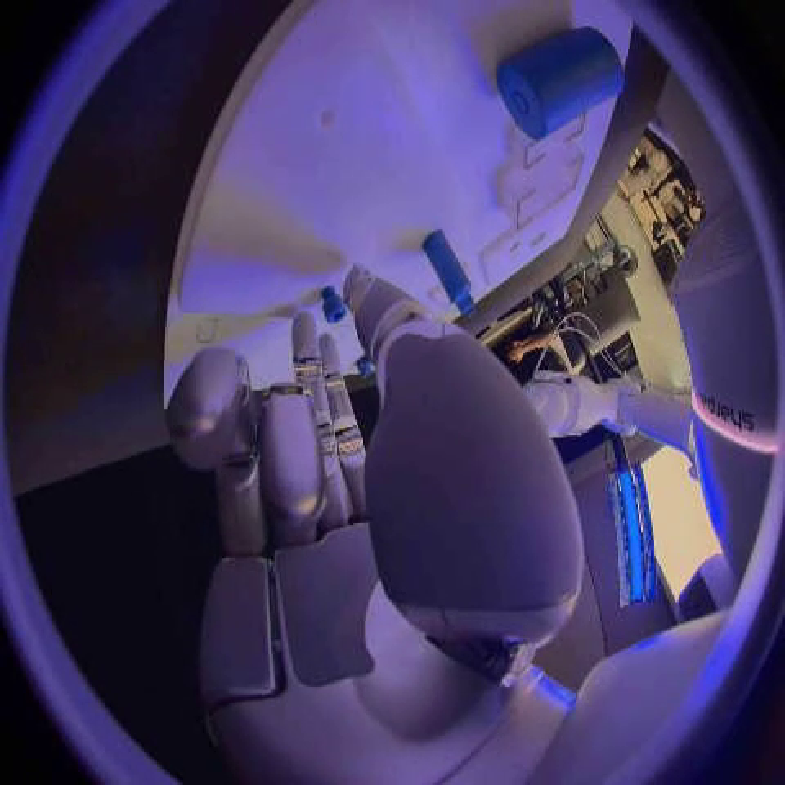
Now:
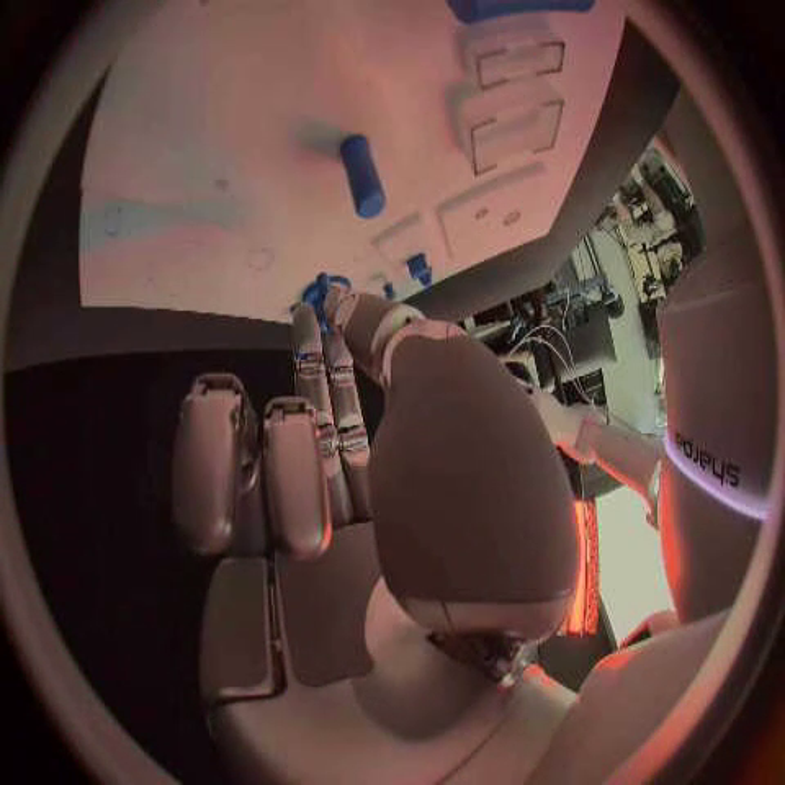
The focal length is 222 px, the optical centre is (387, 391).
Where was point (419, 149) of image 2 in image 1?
[472, 218]
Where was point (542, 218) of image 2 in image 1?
[561, 227]
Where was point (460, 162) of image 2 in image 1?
[501, 218]
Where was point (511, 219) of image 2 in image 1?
[537, 240]
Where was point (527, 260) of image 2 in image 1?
[547, 260]
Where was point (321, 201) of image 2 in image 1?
[393, 276]
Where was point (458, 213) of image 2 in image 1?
[497, 252]
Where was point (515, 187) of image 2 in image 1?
[542, 218]
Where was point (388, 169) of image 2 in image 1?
[447, 239]
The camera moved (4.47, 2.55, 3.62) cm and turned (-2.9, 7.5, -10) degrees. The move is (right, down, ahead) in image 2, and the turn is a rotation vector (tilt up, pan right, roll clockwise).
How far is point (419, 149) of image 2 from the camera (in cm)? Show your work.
Match in image 1: (472, 218)
Lens distortion: too large to triangulate
Depth ~ 11.5 cm
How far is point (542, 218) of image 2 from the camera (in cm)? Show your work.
Match in image 1: (561, 227)
Lens distortion: too large to triangulate
Depth ~ 21.6 cm
